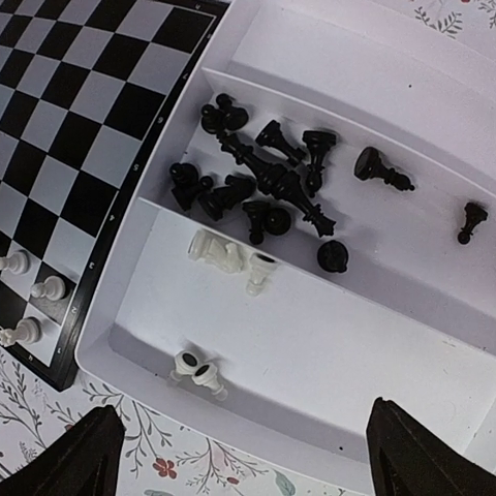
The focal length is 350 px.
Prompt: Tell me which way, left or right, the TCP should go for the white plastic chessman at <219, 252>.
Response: Left

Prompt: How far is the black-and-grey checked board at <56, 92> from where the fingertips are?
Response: 233 millimeters

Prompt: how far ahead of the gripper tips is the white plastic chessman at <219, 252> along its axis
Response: 114 millimeters

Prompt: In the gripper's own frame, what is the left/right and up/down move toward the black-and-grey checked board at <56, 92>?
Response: 127 millimeters to the left, 96 millimeters up

